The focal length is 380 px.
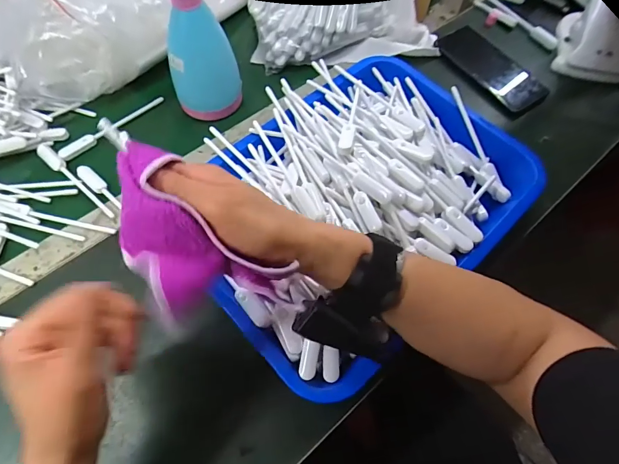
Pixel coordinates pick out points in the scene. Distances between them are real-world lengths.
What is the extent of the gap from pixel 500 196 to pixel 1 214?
55.0cm

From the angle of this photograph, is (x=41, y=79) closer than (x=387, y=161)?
No

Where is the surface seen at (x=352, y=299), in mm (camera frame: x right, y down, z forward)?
(32, 51, 288)

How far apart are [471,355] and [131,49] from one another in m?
0.503

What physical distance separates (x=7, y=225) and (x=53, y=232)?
4.9cm

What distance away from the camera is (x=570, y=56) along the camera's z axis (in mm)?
547

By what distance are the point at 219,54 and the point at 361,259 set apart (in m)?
0.322

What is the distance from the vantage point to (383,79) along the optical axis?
49.4 centimetres

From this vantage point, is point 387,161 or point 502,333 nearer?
point 502,333

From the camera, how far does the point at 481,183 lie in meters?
0.427

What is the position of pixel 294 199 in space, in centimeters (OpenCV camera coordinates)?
(-1.5, -3.2, 38.1)

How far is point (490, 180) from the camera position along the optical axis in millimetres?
417

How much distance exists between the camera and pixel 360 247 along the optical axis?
11.06 inches

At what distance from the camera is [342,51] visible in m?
0.544

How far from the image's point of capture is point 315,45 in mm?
530

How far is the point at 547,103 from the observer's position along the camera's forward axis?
20.86 inches

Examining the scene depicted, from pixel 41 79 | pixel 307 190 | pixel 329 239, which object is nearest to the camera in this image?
pixel 329 239

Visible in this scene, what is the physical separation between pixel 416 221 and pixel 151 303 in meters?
0.254

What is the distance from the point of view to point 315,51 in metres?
0.535

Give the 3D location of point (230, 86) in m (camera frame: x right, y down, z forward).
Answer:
(-0.101, -0.186, 0.488)

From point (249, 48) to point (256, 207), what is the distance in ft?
1.322

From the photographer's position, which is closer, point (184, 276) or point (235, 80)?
point (184, 276)

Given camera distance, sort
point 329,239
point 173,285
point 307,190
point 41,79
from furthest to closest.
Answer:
point 41,79 > point 307,190 > point 329,239 > point 173,285
